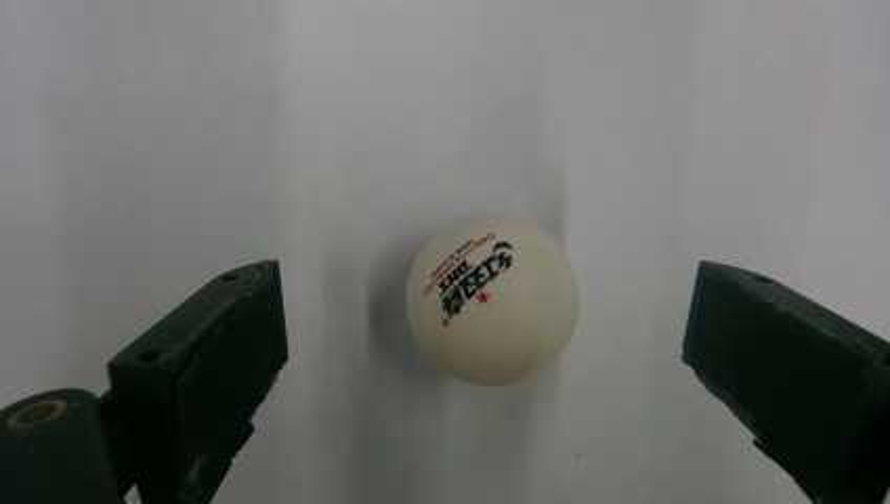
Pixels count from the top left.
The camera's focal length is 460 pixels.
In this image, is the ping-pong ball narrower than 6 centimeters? yes
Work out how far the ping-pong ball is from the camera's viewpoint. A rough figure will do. approximately 9 centimeters
